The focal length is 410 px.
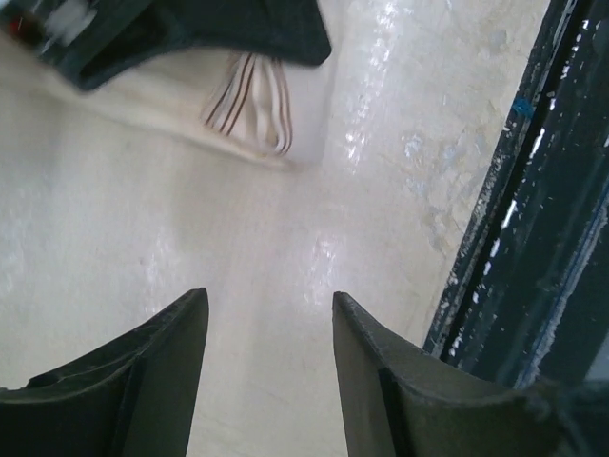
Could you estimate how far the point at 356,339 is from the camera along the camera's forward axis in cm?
9.9

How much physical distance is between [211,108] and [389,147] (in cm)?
10.2

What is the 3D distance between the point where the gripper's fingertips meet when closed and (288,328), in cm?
11.0

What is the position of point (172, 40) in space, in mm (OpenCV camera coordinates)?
(-43, -61, 131)

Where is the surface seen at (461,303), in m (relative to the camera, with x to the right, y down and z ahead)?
(0.103, 0.049, 0.272)

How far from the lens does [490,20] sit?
0.234 meters

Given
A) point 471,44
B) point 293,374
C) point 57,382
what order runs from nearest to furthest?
point 57,382 → point 471,44 → point 293,374

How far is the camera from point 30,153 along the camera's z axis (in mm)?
199

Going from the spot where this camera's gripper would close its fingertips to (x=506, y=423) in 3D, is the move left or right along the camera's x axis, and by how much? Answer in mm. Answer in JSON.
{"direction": "right", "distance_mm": 32}

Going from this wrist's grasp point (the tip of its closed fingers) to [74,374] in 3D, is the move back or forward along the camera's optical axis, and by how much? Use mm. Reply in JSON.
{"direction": "back", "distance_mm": 74}

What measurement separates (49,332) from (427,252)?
226 millimetres

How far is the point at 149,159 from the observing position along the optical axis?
0.695ft

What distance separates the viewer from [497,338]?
0.281m

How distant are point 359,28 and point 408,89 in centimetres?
4.3

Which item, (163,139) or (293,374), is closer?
(163,139)

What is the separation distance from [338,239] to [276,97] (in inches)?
3.46

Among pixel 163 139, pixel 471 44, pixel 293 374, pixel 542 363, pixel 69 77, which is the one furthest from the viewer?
pixel 542 363

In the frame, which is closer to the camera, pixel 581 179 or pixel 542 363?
pixel 581 179

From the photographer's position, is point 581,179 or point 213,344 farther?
point 581,179

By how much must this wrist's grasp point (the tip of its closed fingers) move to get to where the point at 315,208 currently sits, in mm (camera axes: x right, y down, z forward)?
(19, -37, 90)

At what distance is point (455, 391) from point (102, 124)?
0.666 feet

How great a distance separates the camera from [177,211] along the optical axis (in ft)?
0.725

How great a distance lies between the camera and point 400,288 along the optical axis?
10.30 inches

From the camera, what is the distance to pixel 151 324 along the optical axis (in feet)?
0.351

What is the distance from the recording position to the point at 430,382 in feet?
0.234

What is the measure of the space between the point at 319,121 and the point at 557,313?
208 millimetres

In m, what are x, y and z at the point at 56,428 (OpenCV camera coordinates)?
(-0.031, 0.025, 0.050)
